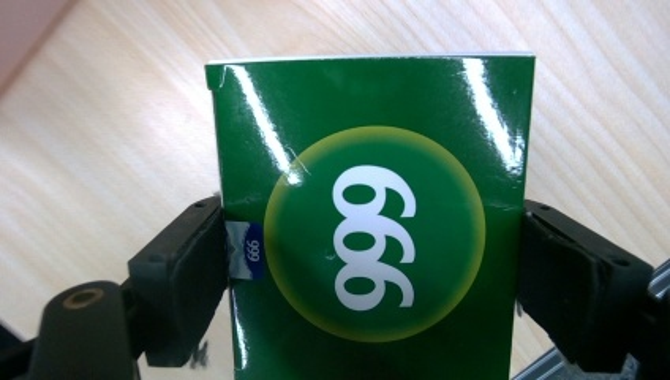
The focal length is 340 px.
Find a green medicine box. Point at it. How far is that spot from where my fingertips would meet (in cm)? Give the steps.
Where the fingertips would meet: at (361, 209), depth ≈ 11.2 cm
Green medicine box: at (373, 144), depth ≈ 7.4 cm
Forward = object depth - fingertip depth = 7.4 - 11.2 = -3.8 cm
Right of the fingertips ≈ 0.0 cm
Down from the fingertips ≈ -1.6 cm
Straight-line distance = √(forward² + right² + down²) = √((-3.8)² + 0.0² + (-1.6)²) = 4.1 cm
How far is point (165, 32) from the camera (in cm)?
18.3
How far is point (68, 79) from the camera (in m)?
0.189
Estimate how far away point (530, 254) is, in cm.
7.6
